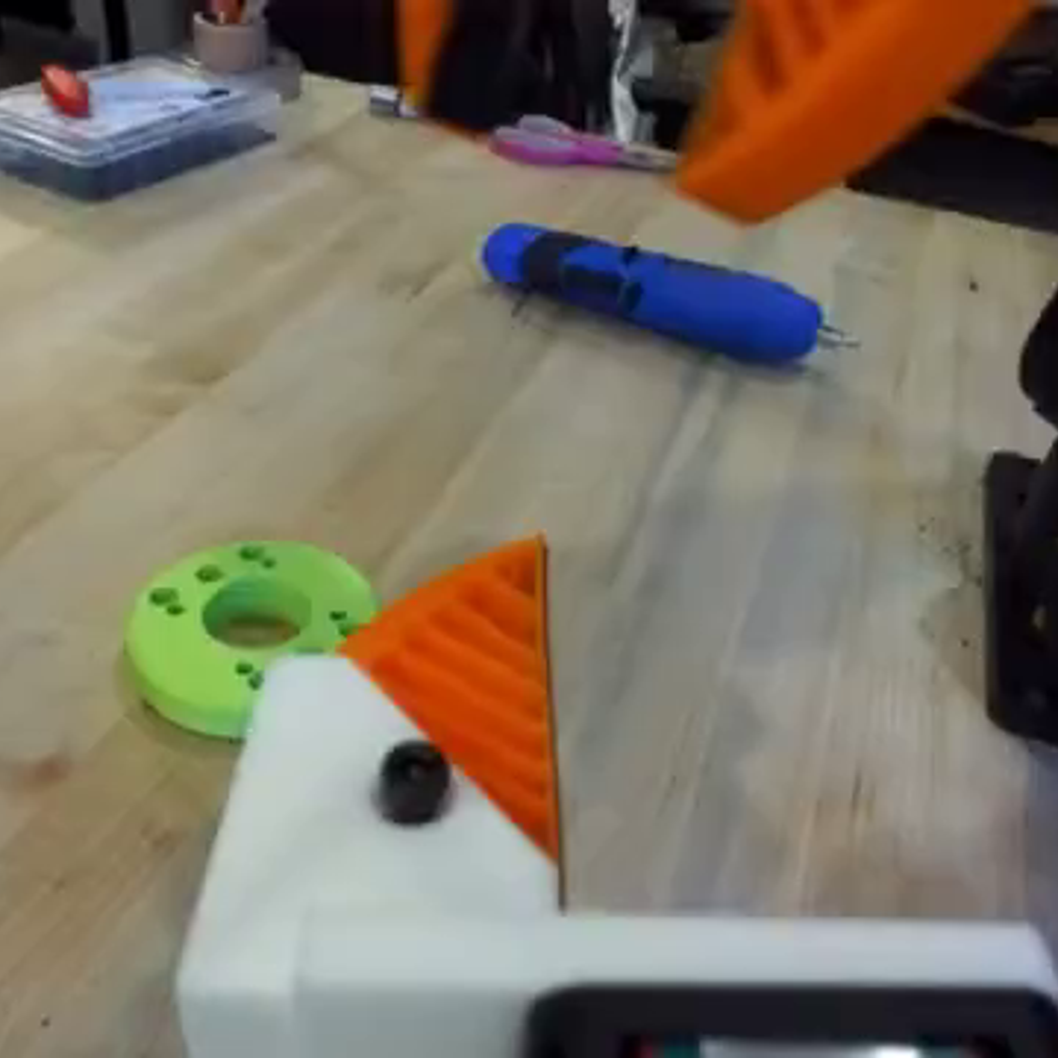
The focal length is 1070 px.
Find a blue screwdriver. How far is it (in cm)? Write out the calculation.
Pixel: (648, 289)
Opposite edges: (480, 250), (820, 335)
Size in pixels = √((820 − 480)² + (335 − 250)²) = 350 px
Physical size ≈ 20.8 cm
Depth = focal length × physical size ÷ size in pixels = 1070 × 20.8 ÷ 350 = 63.6 cm
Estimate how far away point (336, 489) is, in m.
0.48
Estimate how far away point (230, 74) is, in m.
0.86
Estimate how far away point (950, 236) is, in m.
0.82
